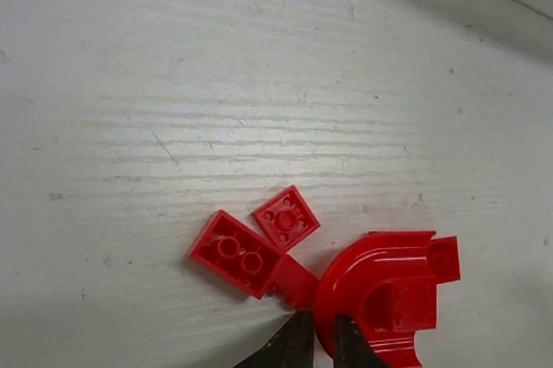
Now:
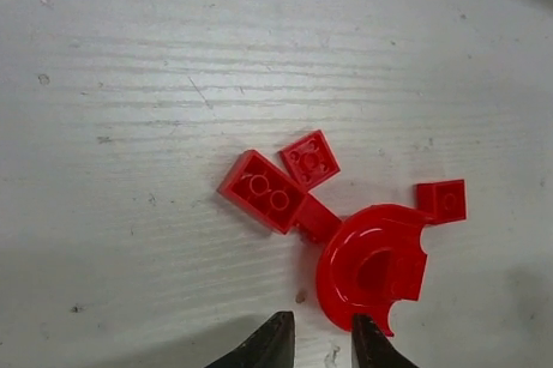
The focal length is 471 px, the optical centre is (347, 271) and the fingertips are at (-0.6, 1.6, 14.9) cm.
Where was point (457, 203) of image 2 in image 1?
[449, 262]
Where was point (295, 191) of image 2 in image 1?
[270, 252]
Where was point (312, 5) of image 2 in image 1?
[288, 59]
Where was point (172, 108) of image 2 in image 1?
[133, 164]
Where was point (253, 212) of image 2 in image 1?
[222, 276]
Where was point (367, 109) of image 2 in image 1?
[349, 164]
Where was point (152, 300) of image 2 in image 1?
out of view
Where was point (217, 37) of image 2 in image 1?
[185, 92]
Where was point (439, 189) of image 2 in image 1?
[429, 248]
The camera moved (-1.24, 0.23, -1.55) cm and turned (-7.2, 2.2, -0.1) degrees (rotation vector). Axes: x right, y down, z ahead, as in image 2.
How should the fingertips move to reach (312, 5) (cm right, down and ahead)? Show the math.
Same point in image 1: (288, 59)
Lens distortion: small
Without the rotation = (288, 59) rotated by (7.2, -2.2, 0.1) degrees = (265, -19)
Disparity in x = 265 - 312 = -47 px
Pixels from centre = 265 - 347 = -82 px
Depth = (focal length * move right - pixels from centre * move ahead) / disparity = (471 * (-1.24) - (-82) * (-1.55)) / (-47) = (-584.04 - 127.1) / (-47) = -711.14 / (-47) = 15.1 cm
Right of the camera = (x - centre x) * depth / focal length = (312 - 347) * 15.1 / 471 = -1.1 cm
Down from the camera = (y - centre y) * depth / focal length = (5 - 271) * 15.1 / 471 = -8.5 cm
From the fingertips = (right, down, depth) - fingertips = (-1.1, -8.5, 15.1) - (-0.6, 1.6, 14.9) = (-0.5, -10.1, 0.2) cm
Is that point where the fingertips would close? no
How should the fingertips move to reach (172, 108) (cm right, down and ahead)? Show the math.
Same point in image 1: (133, 164)
Lens distortion: small
Without the rotation = (133, 164) rotated by (7.2, -2.2, 0.1) degrees = (102, 96)
Disparity in x = 102 - 172 = -70 px
Pixels from centre = 102 - 347 = -245 px
Depth = (focal length * move right - pixels from centre * move ahead) / disparity = (471 * (-1.24) - (-245) * (-1.55)) / (-70) = (-584.04 - 379.75) / (-70) = -963.79 / (-70) = 13.8 cm
Right of the camera = (x - centre x) * depth / focal length = (172 - 347) * 13.8 / 471 = -5.1 cm
Down from the camera = (y - centre y) * depth / focal length = (108 - 271) * 13.8 / 471 = -4.8 cm
From the fingertips = (right, down, depth) - fingertips = (-5.1, -4.8, 13.8) - (-0.6, 1.6, 14.9) = (-4.5, -6.4, -1.1) cm
Is that point where the fingertips would close? no
